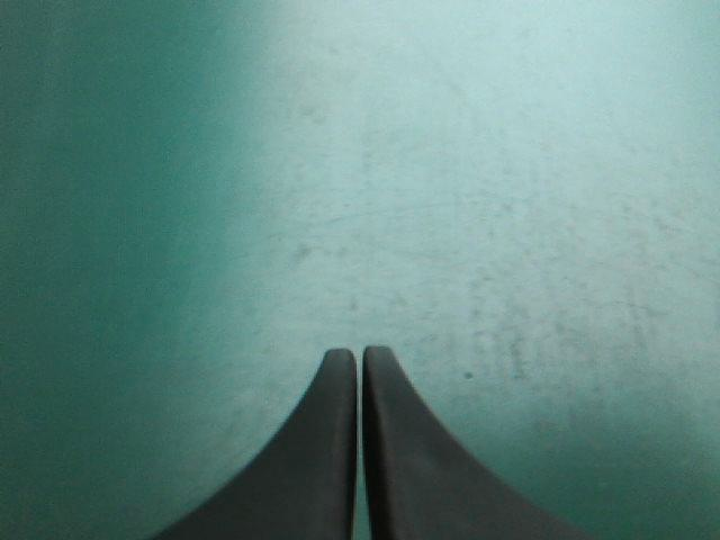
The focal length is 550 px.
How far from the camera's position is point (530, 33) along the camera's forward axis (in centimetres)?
37.9

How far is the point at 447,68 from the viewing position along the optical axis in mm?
342

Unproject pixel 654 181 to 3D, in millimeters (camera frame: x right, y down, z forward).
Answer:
(179, -36, 336)

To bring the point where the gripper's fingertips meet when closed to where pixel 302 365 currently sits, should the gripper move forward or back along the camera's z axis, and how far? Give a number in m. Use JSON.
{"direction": "forward", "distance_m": 0.110}

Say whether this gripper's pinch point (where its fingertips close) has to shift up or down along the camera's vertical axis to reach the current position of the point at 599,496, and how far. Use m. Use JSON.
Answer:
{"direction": "down", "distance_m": 0.074}

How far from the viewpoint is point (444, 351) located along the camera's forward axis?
0.25m

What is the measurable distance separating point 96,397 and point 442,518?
0.18 metres

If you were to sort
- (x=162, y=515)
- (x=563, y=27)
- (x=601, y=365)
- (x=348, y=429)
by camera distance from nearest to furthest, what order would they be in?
(x=348, y=429)
(x=162, y=515)
(x=601, y=365)
(x=563, y=27)

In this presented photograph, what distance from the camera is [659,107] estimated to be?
1.224 feet

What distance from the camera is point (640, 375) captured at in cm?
26.8

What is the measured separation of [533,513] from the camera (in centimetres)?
6.2

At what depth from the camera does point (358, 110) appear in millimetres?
307

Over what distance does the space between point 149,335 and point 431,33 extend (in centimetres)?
25.2

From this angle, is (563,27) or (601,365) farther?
(563,27)

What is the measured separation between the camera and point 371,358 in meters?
0.11

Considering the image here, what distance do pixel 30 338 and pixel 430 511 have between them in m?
0.20

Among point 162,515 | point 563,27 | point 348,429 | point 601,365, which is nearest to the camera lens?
point 348,429

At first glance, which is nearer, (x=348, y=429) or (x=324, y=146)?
(x=348, y=429)

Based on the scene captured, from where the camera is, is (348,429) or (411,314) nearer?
(348,429)

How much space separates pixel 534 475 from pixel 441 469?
0.18 meters

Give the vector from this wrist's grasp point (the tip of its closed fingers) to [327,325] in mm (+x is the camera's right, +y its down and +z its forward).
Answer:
(-14, 5, 121)

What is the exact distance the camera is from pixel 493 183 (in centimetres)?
30.5

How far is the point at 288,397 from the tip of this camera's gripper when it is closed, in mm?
111

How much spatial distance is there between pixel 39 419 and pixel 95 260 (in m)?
0.06

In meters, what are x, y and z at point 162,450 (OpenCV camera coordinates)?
(-0.070, 0.075, 0.203)

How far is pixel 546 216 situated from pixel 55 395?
24.4 cm

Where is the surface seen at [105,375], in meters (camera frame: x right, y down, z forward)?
(-0.094, 0.050, 0.210)
